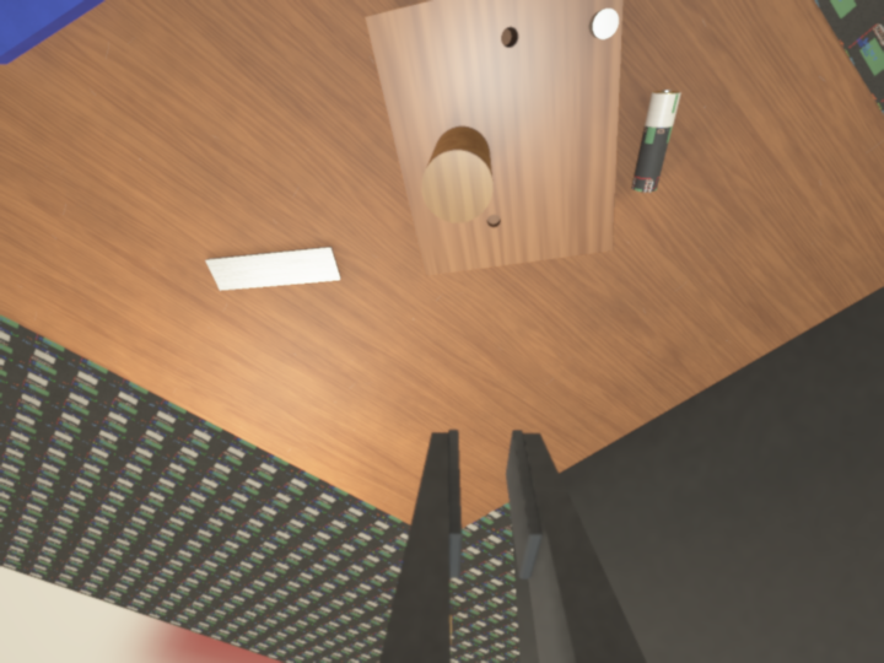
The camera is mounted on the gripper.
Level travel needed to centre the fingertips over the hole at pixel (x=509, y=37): 83 mm
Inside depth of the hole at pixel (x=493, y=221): 7 mm
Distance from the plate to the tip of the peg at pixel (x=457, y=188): 66 mm
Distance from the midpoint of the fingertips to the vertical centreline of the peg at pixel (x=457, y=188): 25 mm
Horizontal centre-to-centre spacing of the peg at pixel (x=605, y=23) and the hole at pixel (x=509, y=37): 47 mm
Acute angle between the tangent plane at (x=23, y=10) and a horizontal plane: 0°
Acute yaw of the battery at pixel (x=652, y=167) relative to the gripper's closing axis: 87°
